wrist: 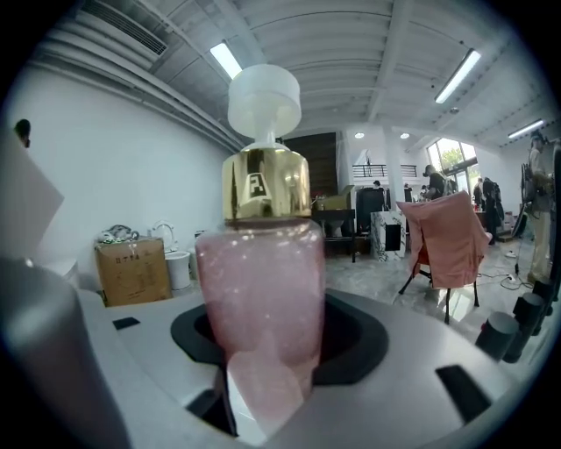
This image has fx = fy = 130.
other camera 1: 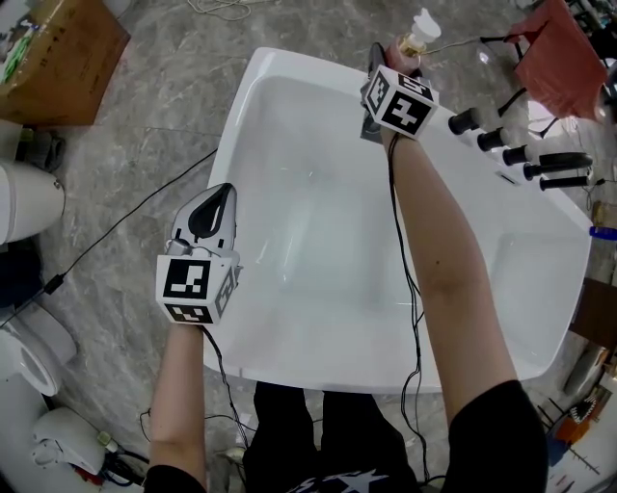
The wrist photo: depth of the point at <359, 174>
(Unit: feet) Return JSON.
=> {"answer_ft": 23.9}
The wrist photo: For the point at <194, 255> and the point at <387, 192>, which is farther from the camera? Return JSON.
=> {"answer": "point at <387, 192>"}
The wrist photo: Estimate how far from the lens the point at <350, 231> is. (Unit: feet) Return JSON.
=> {"answer_ft": 8.7}
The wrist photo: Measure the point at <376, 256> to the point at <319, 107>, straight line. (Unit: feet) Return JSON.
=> {"answer_ft": 9.9}
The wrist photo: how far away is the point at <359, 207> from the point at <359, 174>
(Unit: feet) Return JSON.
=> {"answer_ft": 20.6}
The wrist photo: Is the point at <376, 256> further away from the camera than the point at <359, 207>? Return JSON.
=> {"answer": false}
